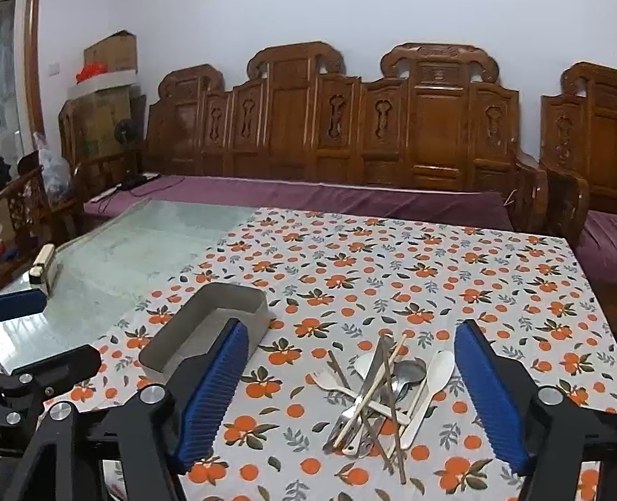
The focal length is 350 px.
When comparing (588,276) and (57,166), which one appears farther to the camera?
(57,166)

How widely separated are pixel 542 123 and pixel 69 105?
2.575 m

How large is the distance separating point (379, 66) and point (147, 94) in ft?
5.198

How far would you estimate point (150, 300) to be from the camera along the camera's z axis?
0.628m

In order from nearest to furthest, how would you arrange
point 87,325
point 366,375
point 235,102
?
point 366,375
point 87,325
point 235,102

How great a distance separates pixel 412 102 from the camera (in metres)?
1.350

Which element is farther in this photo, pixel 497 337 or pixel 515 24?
pixel 515 24

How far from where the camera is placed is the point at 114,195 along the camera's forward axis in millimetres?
1681

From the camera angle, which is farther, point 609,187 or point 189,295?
point 609,187

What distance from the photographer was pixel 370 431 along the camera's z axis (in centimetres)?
35.1

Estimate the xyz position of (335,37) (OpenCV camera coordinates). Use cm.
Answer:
(10.0, -100.3, 141.5)

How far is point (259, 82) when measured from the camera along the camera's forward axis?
162.7cm

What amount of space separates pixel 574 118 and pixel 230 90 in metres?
1.704

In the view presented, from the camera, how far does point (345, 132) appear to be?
1.502 metres

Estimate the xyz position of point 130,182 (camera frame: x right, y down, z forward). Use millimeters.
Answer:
(-1063, -387, 1831)

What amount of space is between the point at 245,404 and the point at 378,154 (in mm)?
1278

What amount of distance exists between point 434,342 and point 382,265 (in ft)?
0.775

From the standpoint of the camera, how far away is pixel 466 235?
0.769 metres

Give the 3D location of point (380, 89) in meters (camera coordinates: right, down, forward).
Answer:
(0.307, -0.715, 1.396)

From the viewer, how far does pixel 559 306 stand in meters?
0.490

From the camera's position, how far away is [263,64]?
158.5 centimetres

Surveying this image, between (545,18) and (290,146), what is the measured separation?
1359 mm

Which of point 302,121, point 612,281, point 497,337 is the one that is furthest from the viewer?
point 302,121
